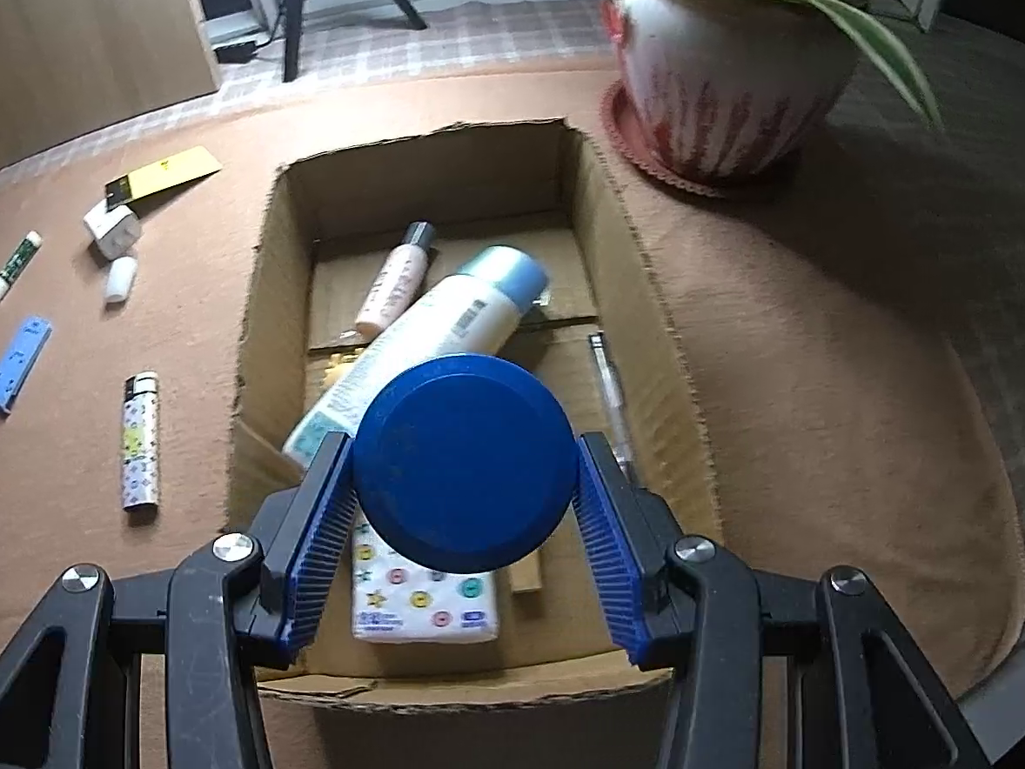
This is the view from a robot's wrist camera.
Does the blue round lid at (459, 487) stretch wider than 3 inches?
No
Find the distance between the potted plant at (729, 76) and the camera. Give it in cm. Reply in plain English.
Measured from the camera, the potted plant at (729, 76) is 23.2 centimeters away.
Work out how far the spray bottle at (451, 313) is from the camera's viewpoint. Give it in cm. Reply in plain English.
Seen from the camera, the spray bottle at (451, 313) lies at a depth of 23.9 centimeters.
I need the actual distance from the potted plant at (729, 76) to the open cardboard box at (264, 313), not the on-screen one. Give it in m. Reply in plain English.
From the potted plant at (729, 76) to the open cardboard box at (264, 313) it is 0.258 meters.
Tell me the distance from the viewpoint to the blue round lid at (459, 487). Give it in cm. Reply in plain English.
The estimated depth of the blue round lid at (459, 487) from the camera is 11.0 centimeters.
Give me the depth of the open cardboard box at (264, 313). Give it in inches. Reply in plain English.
The camera sees the open cardboard box at (264, 313) at a depth of 9.4 inches.
